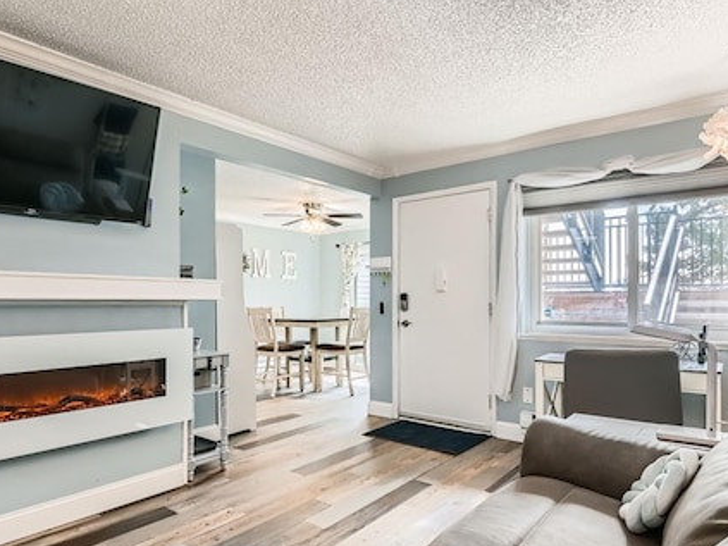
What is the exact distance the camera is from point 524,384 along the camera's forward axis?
3.80 metres

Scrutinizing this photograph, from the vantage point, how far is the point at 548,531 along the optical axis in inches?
53.9

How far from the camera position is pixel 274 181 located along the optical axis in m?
5.15

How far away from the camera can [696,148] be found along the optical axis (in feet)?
10.4

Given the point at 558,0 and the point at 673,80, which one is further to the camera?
the point at 673,80

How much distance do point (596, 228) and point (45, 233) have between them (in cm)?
364

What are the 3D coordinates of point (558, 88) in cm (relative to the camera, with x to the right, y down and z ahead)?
(114, -108, 296)

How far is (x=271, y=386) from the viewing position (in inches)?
240

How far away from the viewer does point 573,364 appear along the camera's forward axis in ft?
9.05

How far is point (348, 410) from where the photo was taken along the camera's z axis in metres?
4.78

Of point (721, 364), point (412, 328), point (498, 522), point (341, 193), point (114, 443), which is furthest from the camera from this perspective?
point (341, 193)

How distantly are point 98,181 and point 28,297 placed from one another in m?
0.68

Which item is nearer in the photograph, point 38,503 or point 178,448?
point 38,503

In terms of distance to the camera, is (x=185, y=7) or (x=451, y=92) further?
(x=451, y=92)

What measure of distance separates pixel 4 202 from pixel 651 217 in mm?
3925

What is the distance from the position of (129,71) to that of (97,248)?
3.23ft

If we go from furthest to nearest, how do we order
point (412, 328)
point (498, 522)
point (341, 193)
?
1. point (341, 193)
2. point (412, 328)
3. point (498, 522)

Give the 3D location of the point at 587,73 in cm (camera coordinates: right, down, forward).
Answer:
(122, -109, 276)

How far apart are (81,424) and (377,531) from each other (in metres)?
1.58

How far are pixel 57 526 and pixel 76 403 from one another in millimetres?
593

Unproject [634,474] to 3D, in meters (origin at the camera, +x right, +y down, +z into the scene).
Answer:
(0.92, 0.69, 1.65)

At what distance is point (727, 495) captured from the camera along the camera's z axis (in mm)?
1043

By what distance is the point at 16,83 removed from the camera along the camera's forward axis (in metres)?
2.19
